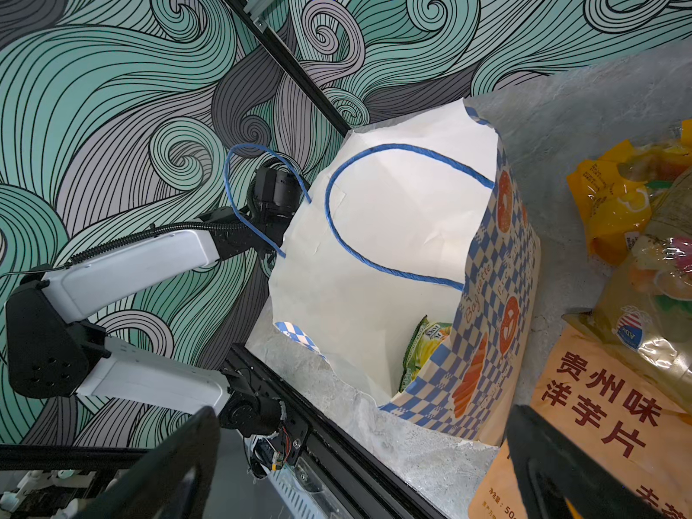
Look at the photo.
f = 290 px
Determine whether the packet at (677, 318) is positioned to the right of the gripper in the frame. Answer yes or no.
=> Yes.
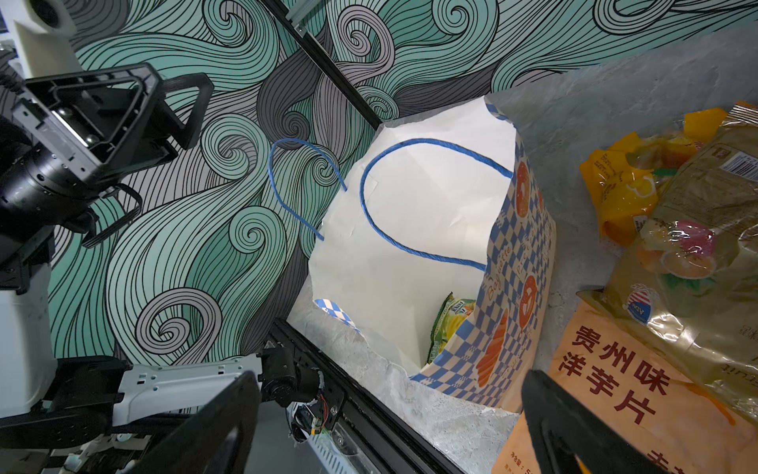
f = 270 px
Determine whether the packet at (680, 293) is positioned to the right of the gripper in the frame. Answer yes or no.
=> Yes.
